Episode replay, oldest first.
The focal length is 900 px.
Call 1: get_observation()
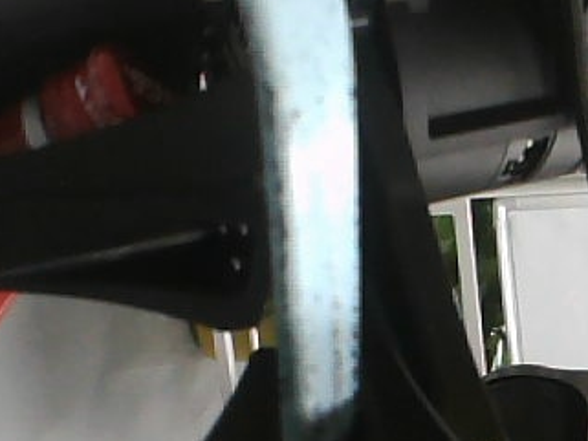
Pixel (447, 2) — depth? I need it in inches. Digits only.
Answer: 6.7
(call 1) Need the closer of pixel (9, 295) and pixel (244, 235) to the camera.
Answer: pixel (244, 235)
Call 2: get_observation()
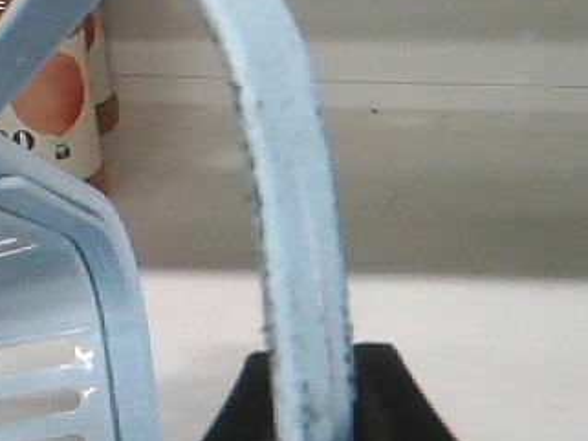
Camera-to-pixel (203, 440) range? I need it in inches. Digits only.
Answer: 3.6
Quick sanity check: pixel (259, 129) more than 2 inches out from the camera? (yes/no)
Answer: Yes
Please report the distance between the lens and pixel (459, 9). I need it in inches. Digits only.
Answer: 23.6
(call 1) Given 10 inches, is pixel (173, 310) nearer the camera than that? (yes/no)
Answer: Yes
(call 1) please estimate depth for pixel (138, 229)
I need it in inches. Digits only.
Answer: 5.9
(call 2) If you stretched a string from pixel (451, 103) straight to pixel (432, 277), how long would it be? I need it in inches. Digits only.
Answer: 8.1
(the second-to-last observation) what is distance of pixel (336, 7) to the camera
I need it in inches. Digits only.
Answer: 3.3
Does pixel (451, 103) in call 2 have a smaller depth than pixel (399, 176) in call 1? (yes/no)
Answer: No
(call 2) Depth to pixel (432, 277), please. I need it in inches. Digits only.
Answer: 17.8
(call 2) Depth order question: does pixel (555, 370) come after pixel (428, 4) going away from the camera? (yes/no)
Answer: No
